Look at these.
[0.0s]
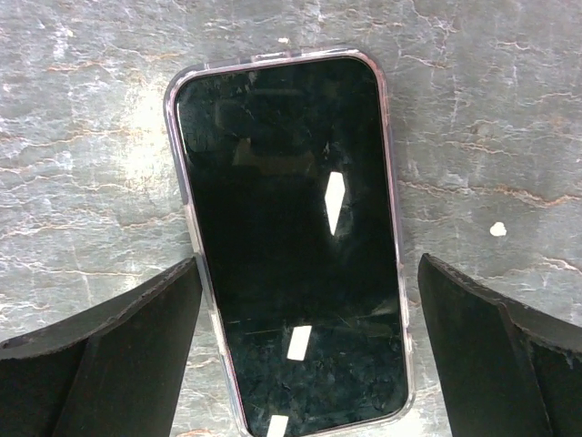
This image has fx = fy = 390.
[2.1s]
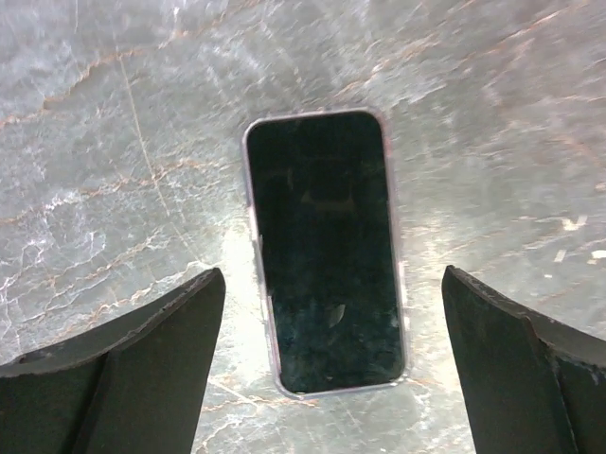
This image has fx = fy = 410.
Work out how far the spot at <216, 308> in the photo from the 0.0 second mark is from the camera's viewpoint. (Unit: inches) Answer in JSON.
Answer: {"answer_in": 5.8}
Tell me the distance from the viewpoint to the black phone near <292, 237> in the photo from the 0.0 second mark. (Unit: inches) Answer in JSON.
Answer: {"answer_in": 5.6}
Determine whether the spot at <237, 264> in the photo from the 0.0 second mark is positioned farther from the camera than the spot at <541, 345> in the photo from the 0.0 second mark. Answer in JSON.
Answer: {"answer": true}
